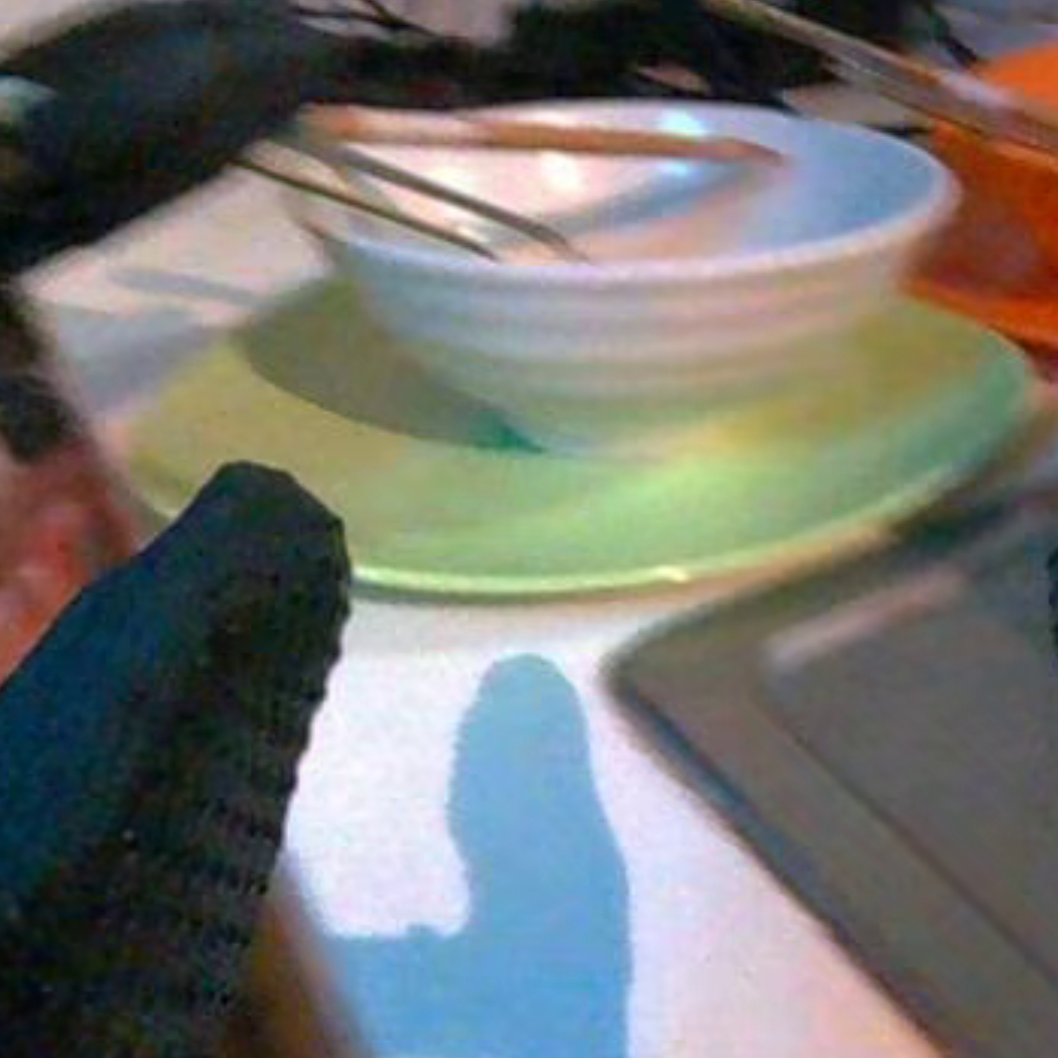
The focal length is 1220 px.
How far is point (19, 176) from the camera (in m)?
0.21
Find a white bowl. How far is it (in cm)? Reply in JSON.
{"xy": [730, 276], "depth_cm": 24.1}
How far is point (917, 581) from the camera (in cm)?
26.0
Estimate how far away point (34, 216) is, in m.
0.22
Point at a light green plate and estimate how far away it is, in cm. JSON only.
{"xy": [451, 506], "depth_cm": 28.0}
